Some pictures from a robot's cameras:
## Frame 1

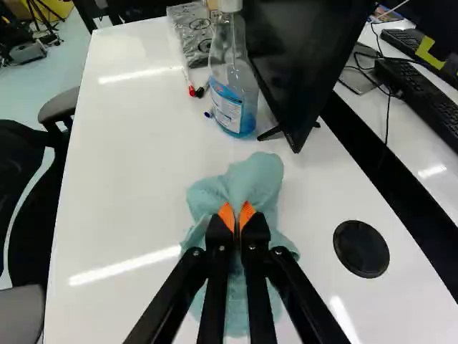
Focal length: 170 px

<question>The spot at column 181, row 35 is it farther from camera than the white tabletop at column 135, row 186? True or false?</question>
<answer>True.</answer>
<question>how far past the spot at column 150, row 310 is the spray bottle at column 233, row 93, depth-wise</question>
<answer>20.6 cm.</answer>
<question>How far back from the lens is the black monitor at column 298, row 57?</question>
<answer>24.6 cm.</answer>
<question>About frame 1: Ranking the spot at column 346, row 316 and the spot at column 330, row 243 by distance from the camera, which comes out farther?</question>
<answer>The spot at column 330, row 243.</answer>
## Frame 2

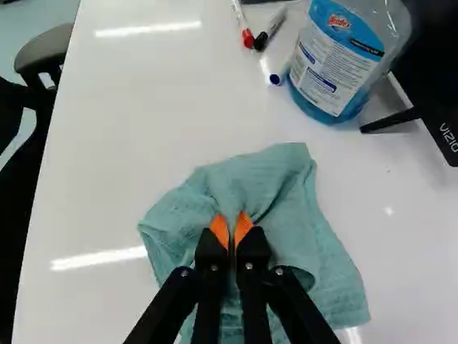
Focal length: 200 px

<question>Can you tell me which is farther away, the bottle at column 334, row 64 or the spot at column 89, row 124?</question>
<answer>The spot at column 89, row 124.</answer>
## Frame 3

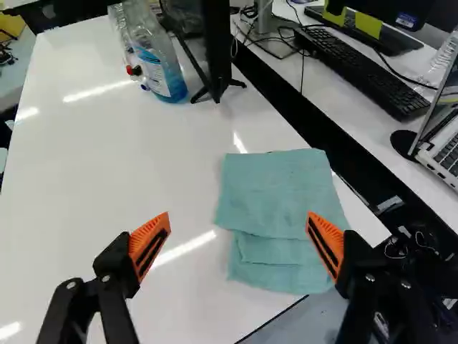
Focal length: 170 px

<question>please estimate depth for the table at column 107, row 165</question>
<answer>32.9 cm.</answer>
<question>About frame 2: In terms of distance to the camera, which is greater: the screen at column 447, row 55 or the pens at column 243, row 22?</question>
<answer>The pens.</answer>
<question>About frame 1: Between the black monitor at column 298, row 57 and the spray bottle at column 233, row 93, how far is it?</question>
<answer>10.9 cm.</answer>
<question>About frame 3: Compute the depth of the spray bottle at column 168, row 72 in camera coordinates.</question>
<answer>36.2 cm.</answer>
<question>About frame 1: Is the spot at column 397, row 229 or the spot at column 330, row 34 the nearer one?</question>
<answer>The spot at column 330, row 34.</answer>
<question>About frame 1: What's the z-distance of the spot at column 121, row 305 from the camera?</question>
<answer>23.7 cm.</answer>
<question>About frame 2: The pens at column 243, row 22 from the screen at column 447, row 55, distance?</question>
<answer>28.4 cm.</answer>
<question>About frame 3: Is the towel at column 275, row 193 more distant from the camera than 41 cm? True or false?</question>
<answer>False.</answer>
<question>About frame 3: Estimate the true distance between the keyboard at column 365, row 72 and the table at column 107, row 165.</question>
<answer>63.6 cm.</answer>
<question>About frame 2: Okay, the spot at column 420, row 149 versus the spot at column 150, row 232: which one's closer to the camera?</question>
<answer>The spot at column 150, row 232.</answer>
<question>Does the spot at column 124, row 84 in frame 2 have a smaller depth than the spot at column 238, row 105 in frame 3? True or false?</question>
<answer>True.</answer>
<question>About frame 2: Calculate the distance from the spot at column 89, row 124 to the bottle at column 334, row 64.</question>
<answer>30.3 cm.</answer>
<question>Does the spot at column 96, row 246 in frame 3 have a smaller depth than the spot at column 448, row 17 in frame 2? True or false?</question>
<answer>False.</answer>
